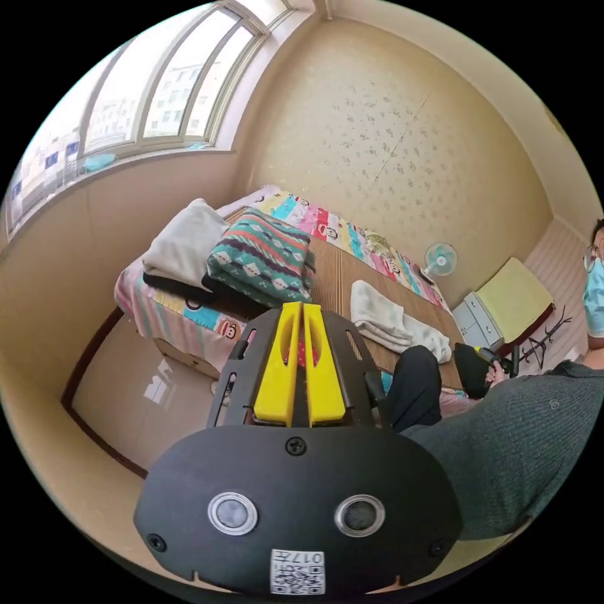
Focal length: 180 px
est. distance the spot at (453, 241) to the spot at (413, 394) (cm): 219
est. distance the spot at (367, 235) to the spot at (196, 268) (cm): 174
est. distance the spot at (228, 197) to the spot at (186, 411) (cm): 202
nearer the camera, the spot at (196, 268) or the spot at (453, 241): spot at (196, 268)
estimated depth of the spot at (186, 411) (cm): 78
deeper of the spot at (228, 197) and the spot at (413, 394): spot at (228, 197)
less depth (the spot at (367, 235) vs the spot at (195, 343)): spot at (195, 343)
